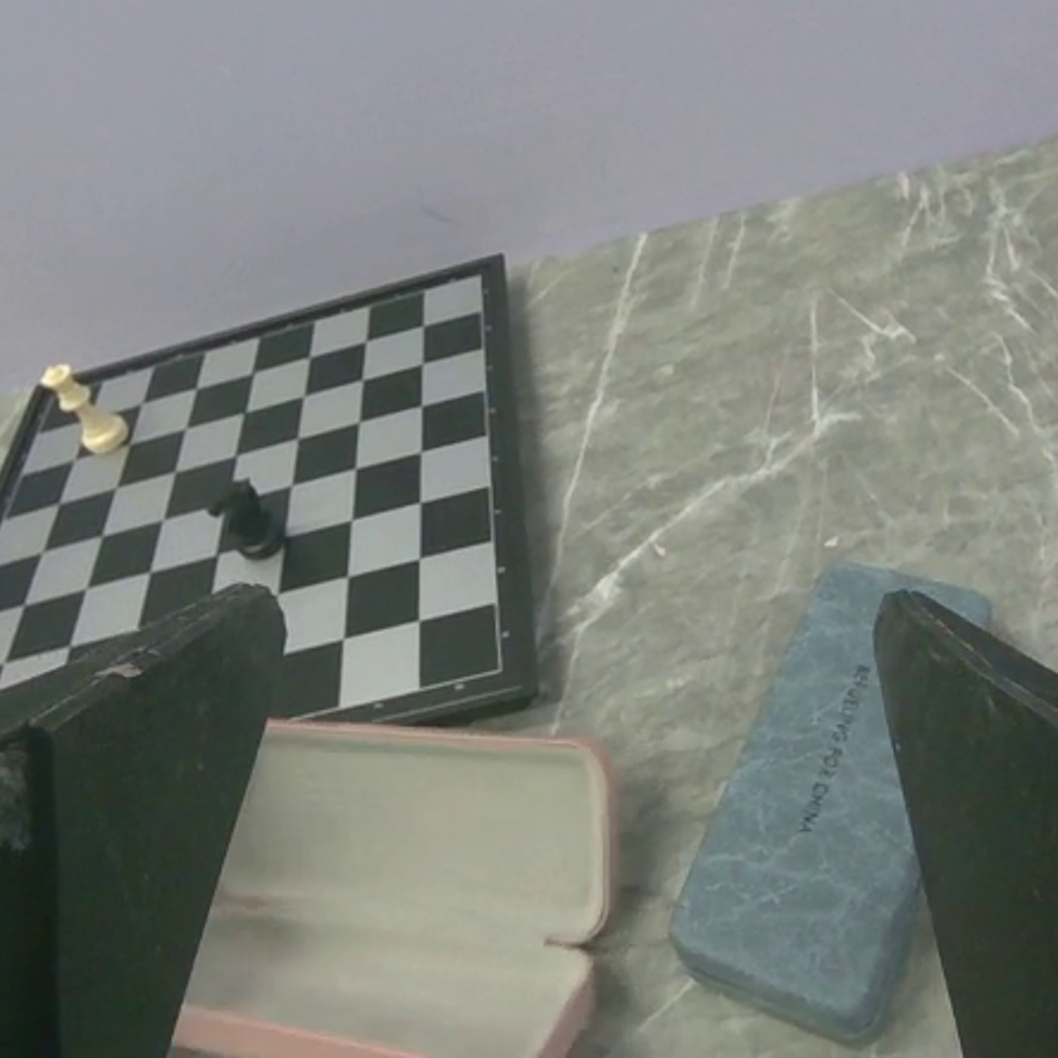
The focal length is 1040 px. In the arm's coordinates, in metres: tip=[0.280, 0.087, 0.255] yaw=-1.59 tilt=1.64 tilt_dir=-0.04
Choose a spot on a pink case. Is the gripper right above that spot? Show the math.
Pink case: at (411, 901)
Where the gripper would land: below the picture
Error right in the picture ≈ -0.133 m
Error up in the picture ≈ 0.063 m
Picture right, in the arm's axes = (cos(yaw), sin(yaw)) = (cos(-1.59), sin(-1.59)) = (-0.019, -1.000)
Picture up, in the arm's axes = (-sin(yaw), cos(yaw)) = (1.000, -0.019)
Move = error right × picture right + error up × picture up = -0.133 × (-0.019, -1.000) + 0.063 × (1.000, -0.019) = (0.066, 0.132) m
New position = tip + move = (0.280, 0.087) + (0.066, 0.132) = (0.346, 0.219) m
Length of the move = √(0.066² + 0.132²) = 0.148 m
Lined up (within 0.02 m)? 0.148 ≥ 0.02, so no
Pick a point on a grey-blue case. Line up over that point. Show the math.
Grey-blue case: at (797, 904)
Where the gripper would land: below the picture
Error right in the picture ≈ 0.008 m
Error up in the picture ≈ 0.040 m
Picture right, in the arm's axes = (cos(yaw), sin(yaw)) = (cos(-1.59), sin(-1.59)) = (-0.019, -1.000)
Picture up, in the arm's axes = (-sin(yaw), cos(yaw)) = (1.000, -0.019)
Move = error right × picture right + error up × picture up = 0.008 × (-0.019, -1.000) + 0.040 × (1.000, -0.019) = (0.040, -0.009) m
New position = tip + move = (0.280, 0.087) + (0.040, -0.009) = (0.320, 0.078) m
Length of the move = √(0.040² + (-0.009)²) = 0.041 m
Already lined up (within 0.02 m)? 0.041 ≥ 0.02, so no
